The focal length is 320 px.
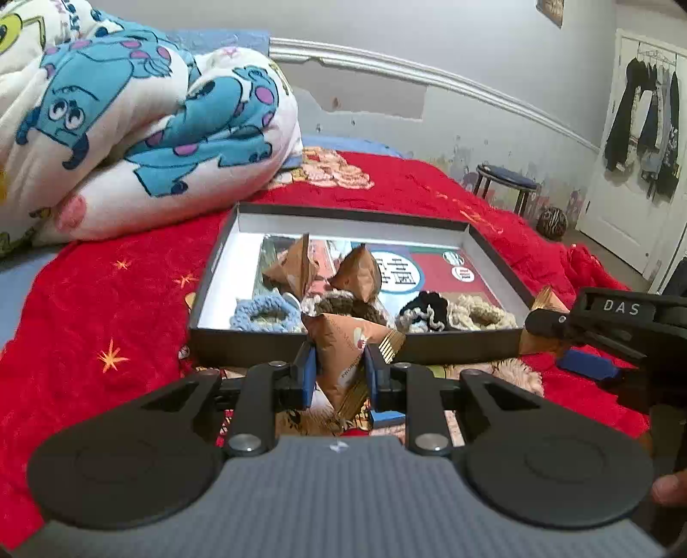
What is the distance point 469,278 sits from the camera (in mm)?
365

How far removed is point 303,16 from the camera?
0.918 metres

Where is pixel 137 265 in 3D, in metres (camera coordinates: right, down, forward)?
(-0.221, -0.009, 0.301)

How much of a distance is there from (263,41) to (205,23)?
0.776 feet

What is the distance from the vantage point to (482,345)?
0.245 metres

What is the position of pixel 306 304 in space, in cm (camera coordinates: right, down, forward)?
(-3.0, 2.8, 28.6)

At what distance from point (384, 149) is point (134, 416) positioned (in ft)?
3.502

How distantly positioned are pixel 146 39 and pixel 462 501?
727 millimetres

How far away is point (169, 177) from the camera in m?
0.360

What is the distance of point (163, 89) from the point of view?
1.120 feet

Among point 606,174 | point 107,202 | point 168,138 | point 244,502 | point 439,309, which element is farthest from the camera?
point 606,174

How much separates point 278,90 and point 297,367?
48.2 centimetres

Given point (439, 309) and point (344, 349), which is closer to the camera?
point (344, 349)

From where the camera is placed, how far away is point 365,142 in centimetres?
105.8

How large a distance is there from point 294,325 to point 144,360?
12.4 cm

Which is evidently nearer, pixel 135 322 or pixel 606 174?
pixel 135 322

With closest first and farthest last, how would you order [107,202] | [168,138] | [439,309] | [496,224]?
[439,309], [107,202], [168,138], [496,224]

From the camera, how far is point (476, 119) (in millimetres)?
1427

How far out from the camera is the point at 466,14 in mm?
1080

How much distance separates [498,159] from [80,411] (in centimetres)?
199.4

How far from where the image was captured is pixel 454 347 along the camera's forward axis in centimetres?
24.1

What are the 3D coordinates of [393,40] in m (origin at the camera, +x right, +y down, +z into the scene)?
(0.226, -0.986, 1.081)
